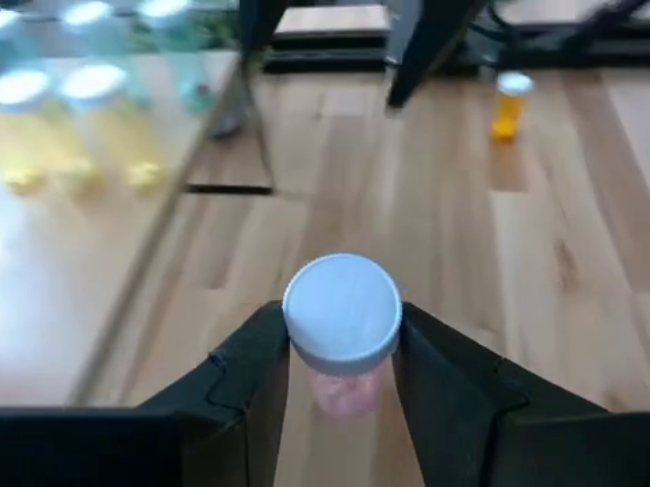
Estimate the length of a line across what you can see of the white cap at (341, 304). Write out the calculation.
True size ~ 2.7 cm
Edge pixels: (327, 256), (361, 372)
Size in pixels = sqrt((361 - 327)**2 + (372 - 256)**2) = 121 px
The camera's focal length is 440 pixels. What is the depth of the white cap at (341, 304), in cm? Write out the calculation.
Depth = focal length * true size / size in pixels = 440 * 2.7 / 121 = 9.8 cm
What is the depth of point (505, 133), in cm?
43.6
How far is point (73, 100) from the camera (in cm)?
19.8
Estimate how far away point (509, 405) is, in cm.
6.0
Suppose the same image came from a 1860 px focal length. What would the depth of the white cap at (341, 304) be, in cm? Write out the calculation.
Depth = focal length * true size / size in pixels = 1860 * 2.7 / 121 = 41.5 cm
